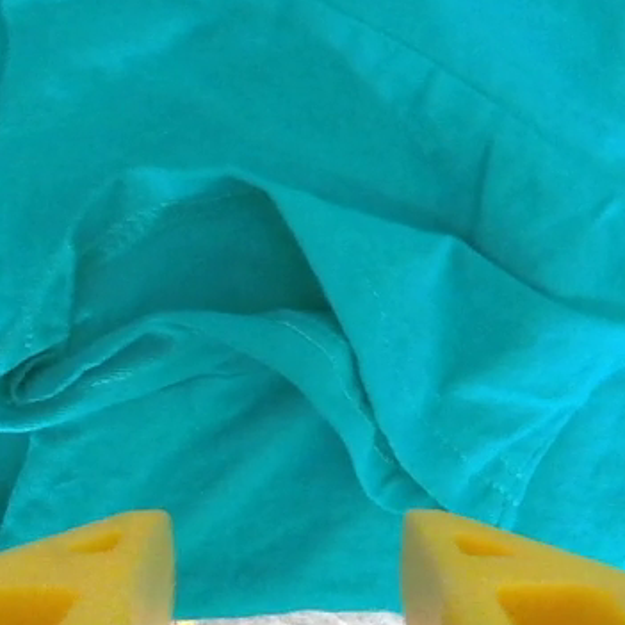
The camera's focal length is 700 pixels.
Where is the teal cloth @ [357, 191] relative to my fingertips, in my own frame? -> Right by 1.6 cm; up by 2.4 cm; forward by 7.9 cm.
